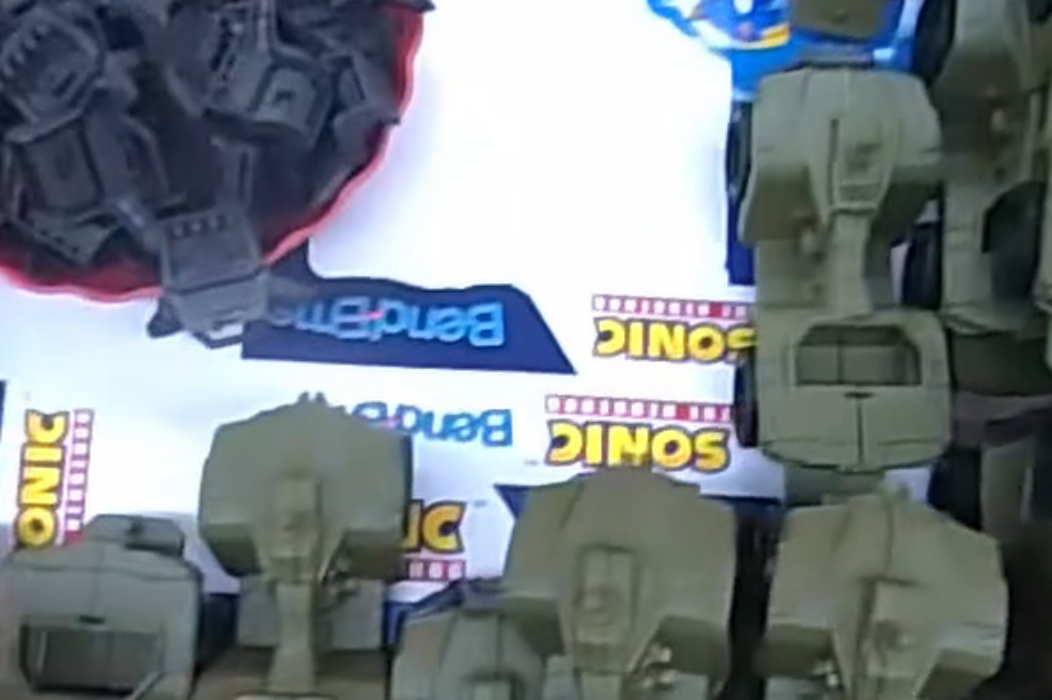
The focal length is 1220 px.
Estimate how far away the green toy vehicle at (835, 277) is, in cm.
53.0
